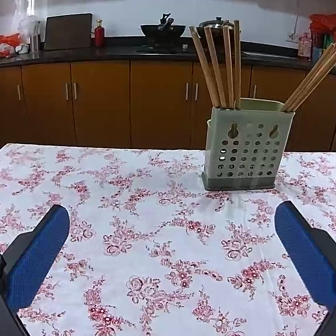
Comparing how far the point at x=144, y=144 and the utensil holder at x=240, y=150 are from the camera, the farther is the point at x=144, y=144.
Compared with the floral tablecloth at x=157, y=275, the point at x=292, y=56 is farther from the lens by 1.584 m.
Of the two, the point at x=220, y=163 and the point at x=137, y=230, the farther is the point at x=220, y=163.
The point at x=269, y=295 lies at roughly 0.231 m from the camera.
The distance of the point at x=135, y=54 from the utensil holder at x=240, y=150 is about 1.197 m.
